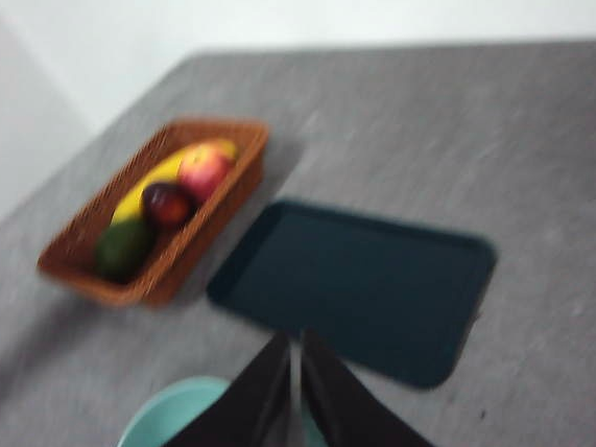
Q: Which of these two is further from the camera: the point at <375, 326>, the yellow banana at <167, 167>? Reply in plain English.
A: The yellow banana at <167, 167> lies farther out.
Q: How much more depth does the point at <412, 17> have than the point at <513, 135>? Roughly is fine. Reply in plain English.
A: 7 inches more distance.
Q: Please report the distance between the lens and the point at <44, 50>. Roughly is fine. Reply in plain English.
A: 50 inches from the camera.
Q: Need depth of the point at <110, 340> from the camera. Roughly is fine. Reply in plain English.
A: Roughly 20 inches.
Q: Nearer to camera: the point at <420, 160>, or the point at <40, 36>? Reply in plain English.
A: Going with the point at <420, 160>.
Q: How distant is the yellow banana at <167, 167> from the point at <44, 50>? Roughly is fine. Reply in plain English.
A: It comes to 36 inches.
